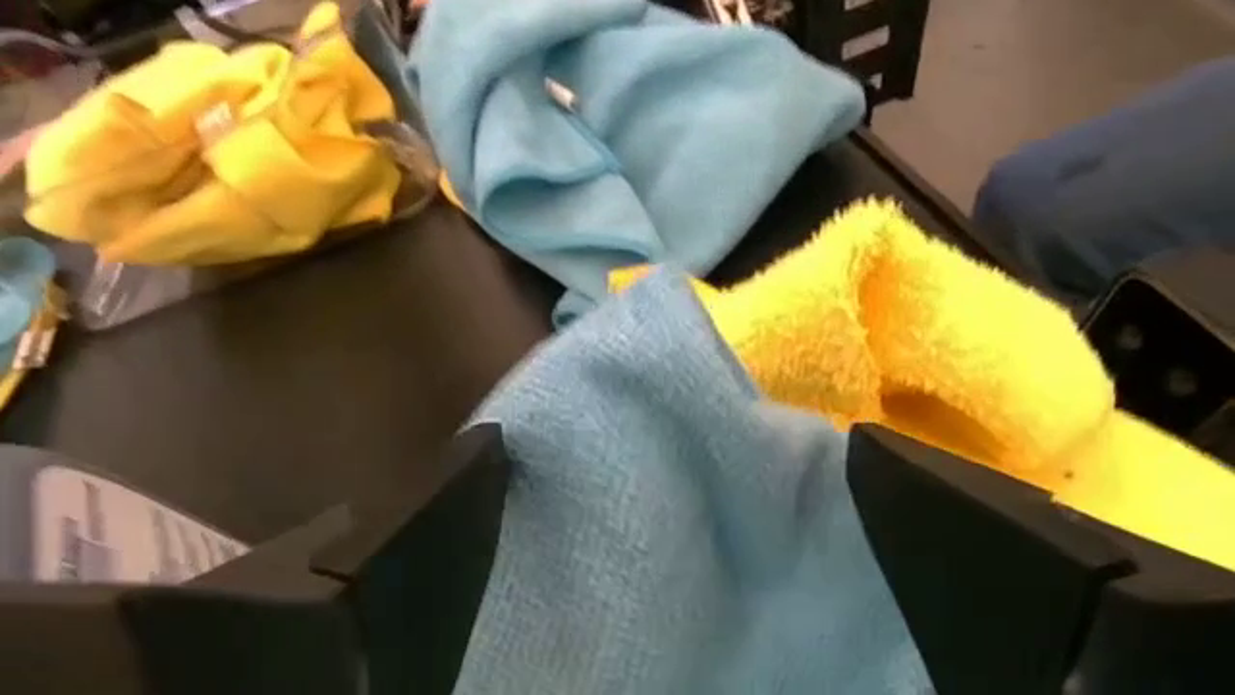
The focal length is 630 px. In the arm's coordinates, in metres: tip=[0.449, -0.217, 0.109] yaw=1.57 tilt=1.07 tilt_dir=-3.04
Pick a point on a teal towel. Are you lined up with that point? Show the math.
Teal towel: at (657, 504)
Spot straight below the gripper: (682, 471)
Gap right in the image: about -0.005 m
Gap up in the image: about -0.005 m
Image right, in the arm's axes = (cos(yaw), sin(yaw)) = (cos(1.57), sin(1.57)) = (0.001, 1.000)
Image up, in the arm's axes = (-sin(yaw), cos(yaw)) = (-1.000, 0.001)
Move = gap right * image right + gap up * image up = -0.005 * (0.001, 1.000) + (-0.005) * (-1.000, 0.001) = (0.005, -0.005) m
Target = tip + move = (0.449, -0.217) + (0.005, -0.005) = (0.454, -0.222) m
Length of the move = sqrt(0.005^2 + (-0.005)^2) = 0.007 m
Lined up (within 0.02 m)? 0.007 < 0.02, so yes
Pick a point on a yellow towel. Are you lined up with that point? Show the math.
Yellow towel: at (927, 348)
Spot straight below the gripper: (682, 471)
Gap right in the image: about 0.057 m
Gap up in the image: about 0.037 m
Image right, in the arm's axes = (cos(yaw), sin(yaw)) = (cos(1.57), sin(1.57)) = (0.001, 1.000)
Image up, in the arm's axes = (-sin(yaw), cos(yaw)) = (-1.000, 0.001)
Move = gap right * image right + gap up * image up = 0.057 * (0.001, 1.000) + 0.037 * (-1.000, 0.001) = (-0.037, 0.057) m
Target = tip + move = (0.449, -0.217) + (-0.037, 0.057) = (0.412, -0.160) m
Length of the move = sqrt((-0.037)^2 + 0.057^2) = 0.068 m
Lined up (within 0.02 m)? 0.068 >= 0.02, so no
